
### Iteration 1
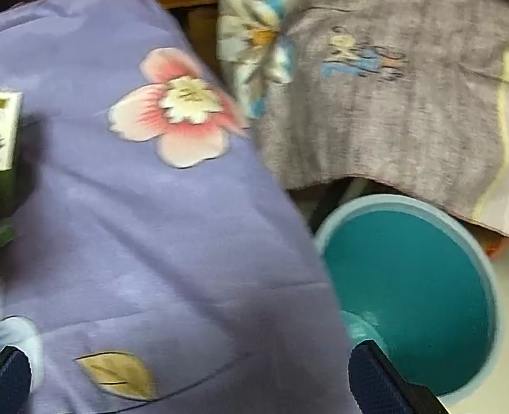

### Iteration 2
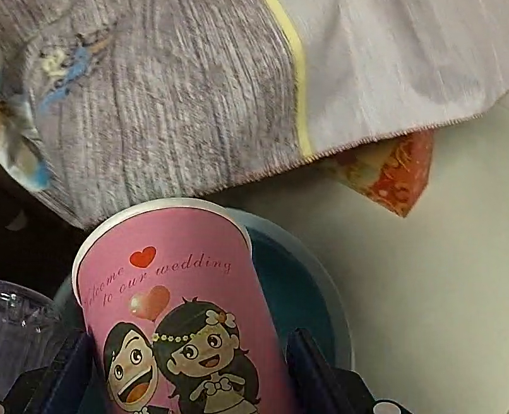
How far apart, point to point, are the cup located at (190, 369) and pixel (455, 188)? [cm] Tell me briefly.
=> Around 78.0 cm.
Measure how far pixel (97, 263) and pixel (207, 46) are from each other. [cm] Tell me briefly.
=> I get 27.0 cm.
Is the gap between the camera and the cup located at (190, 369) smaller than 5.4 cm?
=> No
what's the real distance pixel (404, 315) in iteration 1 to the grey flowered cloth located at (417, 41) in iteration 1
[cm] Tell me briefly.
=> Best guess: 40.9 cm.
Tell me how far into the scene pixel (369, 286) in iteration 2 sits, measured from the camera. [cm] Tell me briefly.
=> Maybe 67.7 cm.
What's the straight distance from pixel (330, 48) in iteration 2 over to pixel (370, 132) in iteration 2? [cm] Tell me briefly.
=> approx 9.3 cm
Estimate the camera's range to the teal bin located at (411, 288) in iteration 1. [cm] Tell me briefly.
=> About 47.9 cm.
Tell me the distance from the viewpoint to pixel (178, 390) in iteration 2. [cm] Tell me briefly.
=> Roughly 9.1 cm from the viewpoint.
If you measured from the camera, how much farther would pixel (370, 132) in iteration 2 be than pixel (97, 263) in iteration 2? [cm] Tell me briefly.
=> It's 26.5 cm farther away.
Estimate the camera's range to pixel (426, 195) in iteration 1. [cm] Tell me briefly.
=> 44.7 cm, roughly.
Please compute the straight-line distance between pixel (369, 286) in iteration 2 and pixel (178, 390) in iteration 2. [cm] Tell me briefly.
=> About 63.7 cm apart.
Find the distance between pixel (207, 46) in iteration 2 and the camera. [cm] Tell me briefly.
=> I'd say 33.1 cm.
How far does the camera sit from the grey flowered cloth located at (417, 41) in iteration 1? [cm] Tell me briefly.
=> It's roughly 53.7 cm from the lens.
